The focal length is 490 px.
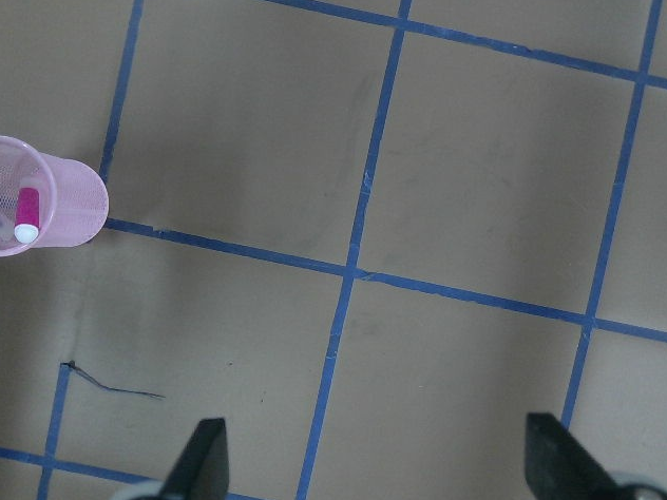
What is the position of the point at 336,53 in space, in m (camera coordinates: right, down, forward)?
(0.002, -0.185, 0.460)

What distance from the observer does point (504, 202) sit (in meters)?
0.468

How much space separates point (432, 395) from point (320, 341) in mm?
121

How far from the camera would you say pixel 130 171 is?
18.19 inches

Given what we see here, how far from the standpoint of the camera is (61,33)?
17.93 inches

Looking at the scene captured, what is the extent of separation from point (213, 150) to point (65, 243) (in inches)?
5.99

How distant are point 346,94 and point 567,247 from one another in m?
0.257

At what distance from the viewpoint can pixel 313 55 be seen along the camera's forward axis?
46.0 cm

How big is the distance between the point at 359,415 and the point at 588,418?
0.225 meters

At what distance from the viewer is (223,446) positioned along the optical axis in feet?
0.463

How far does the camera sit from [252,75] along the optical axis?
1.509ft

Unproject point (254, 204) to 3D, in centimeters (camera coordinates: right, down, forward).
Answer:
(-7.4, -4.3, 46.5)

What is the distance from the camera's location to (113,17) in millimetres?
456

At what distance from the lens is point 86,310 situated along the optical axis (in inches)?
18.38

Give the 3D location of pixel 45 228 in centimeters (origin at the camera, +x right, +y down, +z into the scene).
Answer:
(-21.3, -1.6, 36.5)

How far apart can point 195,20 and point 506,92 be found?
29.9cm

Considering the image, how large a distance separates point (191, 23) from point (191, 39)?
0.015m

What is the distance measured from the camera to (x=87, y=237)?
17.61 inches
